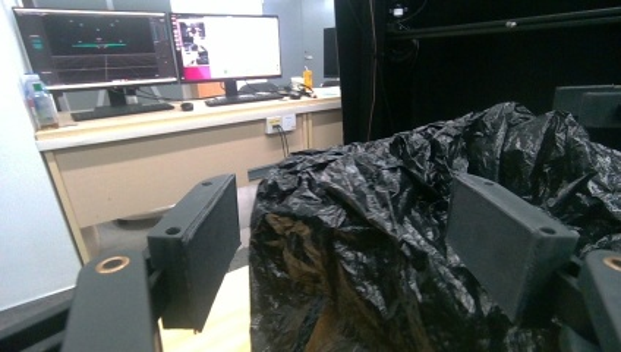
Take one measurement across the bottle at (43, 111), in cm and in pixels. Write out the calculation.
Actual size ≈ 17.0 cm
Edge pixels: (37, 83), (48, 128)
Apparent size = √((48 - 37)² + (128 - 83)²) = 46 px
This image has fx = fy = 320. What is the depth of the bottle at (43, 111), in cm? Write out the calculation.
Distance = focal length × actual size / apparent size = 320 × 17.0 / 46 = 118.3 cm
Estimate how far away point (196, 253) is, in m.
0.067
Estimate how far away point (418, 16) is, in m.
1.448
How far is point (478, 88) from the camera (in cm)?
133.2
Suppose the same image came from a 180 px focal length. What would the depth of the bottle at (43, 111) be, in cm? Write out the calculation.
Distance = focal length × actual size / apparent size = 180 × 17.0 / 46 = 66.5 cm
